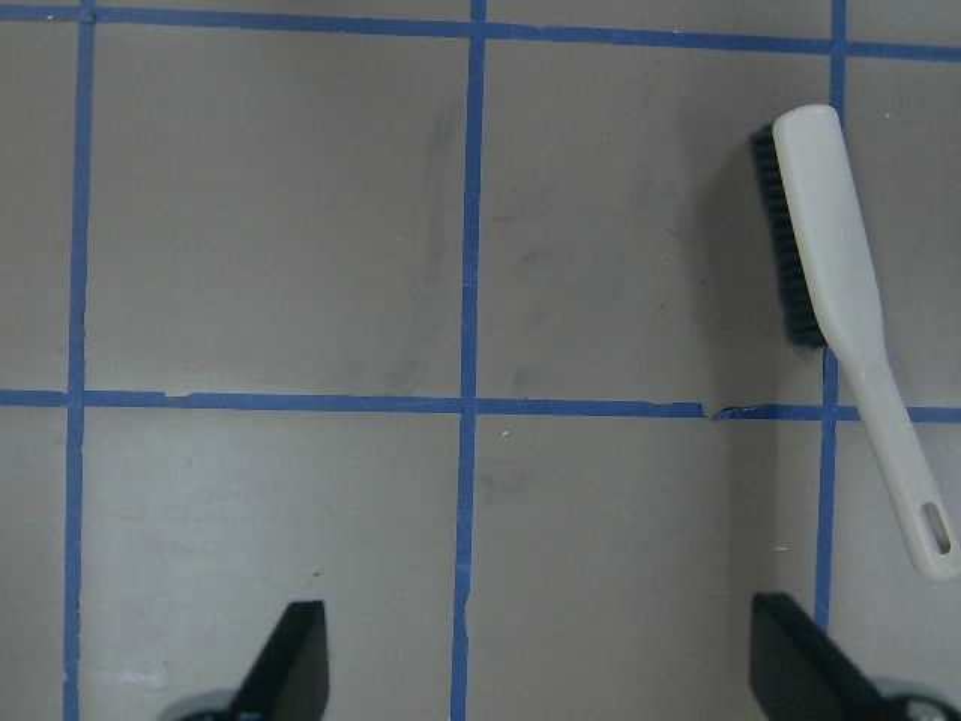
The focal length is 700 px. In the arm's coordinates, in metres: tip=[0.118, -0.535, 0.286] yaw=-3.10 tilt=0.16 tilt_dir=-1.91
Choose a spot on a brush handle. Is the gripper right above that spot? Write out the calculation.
Brush handle: pixel (925, 529)
Going straight down, the gripper lands at: (480, 475)
Error right in the image ≈ 0.233 m
Error up in the image ≈ -0.025 m
Image right, in the arm's axes = (cos(yaw), sin(yaw)) = (cos(-3.10), sin(-3.10)) = (-0.999, -0.042)
Image up, in the arm's axes = (-sin(yaw), cos(yaw)) = (0.042, -0.999)
Move = error right · image right + error up · image up = 0.233 · (-0.999, -0.042) + (-0.025) · (0.042, -0.999) = (-0.234, 0.015) m
Target = tip + move = (0.118, -0.535) + (-0.234, 0.015) = (-0.116, -0.520) m
Length of the move = √((-0.234)² + 0.015²) = 0.234 m
Lined up (within 0.02 m)? 0.234 ≥ 0.02, so no
